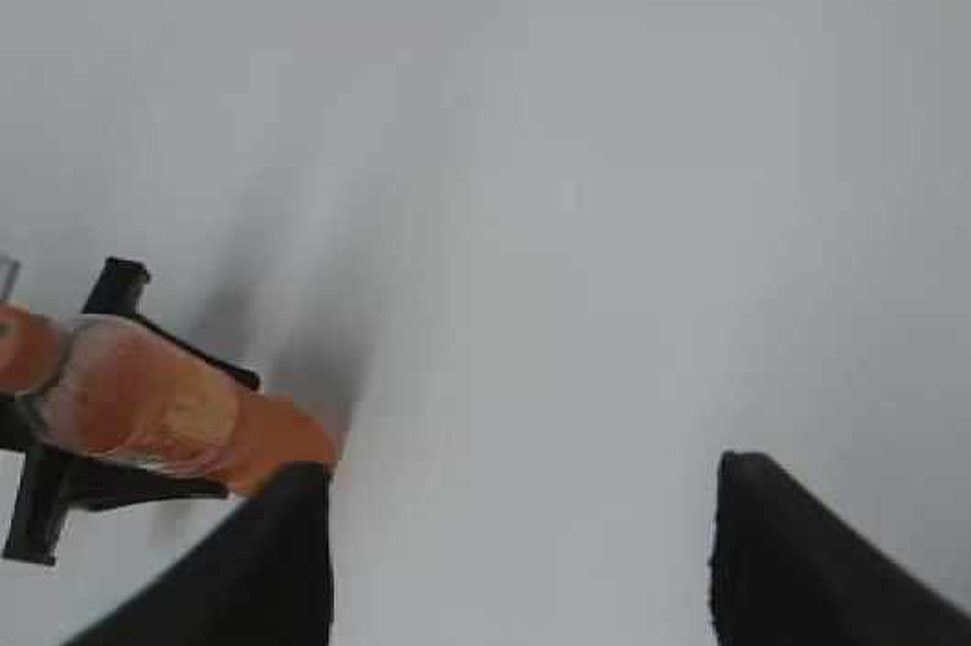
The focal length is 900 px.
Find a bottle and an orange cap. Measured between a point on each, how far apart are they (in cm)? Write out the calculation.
Bottle: at (111, 391), depth ≈ 37.1 cm
Orange cap: at (8, 345), depth ≈ 33.2 cm
Difference in the image plane ≈ 2.7 cm
Depth difference = 37.1 − 33.2 = 3.9 cm
Distance = √(difference in the image plane² + depth difference²) = √(2.7² + 3.9²) = 4.7 cm
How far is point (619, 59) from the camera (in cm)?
57.4
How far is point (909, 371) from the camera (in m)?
0.477
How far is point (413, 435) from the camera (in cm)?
53.1
